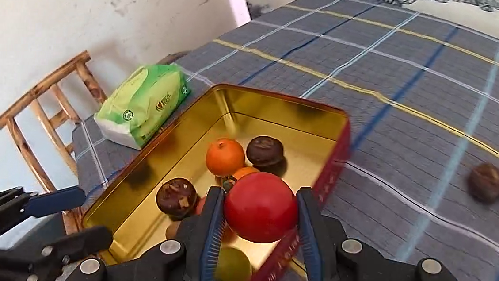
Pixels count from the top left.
If a detector's box for the dark fruit at pixel <176, 197> landed squarely on the red tomato at pixel <260, 205>, is the box displaced to the left or right of where it belongs?
right
If the dark fruit at pixel <176, 197> were exchanged with the red tomato at pixel <260, 205>, would the dark fruit at pixel <176, 197> have to travel rightward in the camera's view?
yes
